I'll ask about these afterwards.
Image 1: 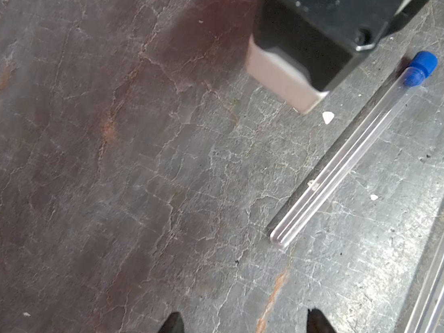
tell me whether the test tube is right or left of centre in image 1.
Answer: Right.
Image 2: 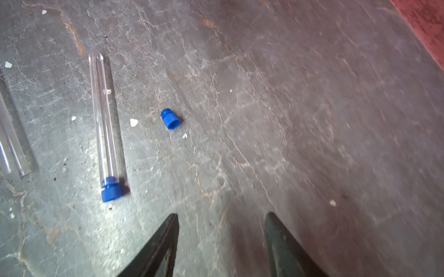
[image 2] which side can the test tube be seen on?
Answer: Left.
